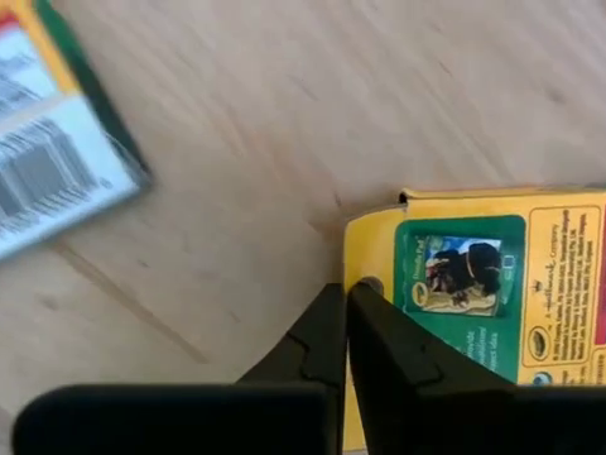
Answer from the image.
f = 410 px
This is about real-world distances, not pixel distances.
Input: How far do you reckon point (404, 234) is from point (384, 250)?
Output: roughly 0.6 cm
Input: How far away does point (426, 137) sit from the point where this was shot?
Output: roughly 10.7 cm
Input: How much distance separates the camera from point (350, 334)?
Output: roughly 9.0 cm
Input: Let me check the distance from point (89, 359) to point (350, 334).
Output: roughly 7.2 cm
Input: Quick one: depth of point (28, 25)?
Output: roughly 8.4 cm
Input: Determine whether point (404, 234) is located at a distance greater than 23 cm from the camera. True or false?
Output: false
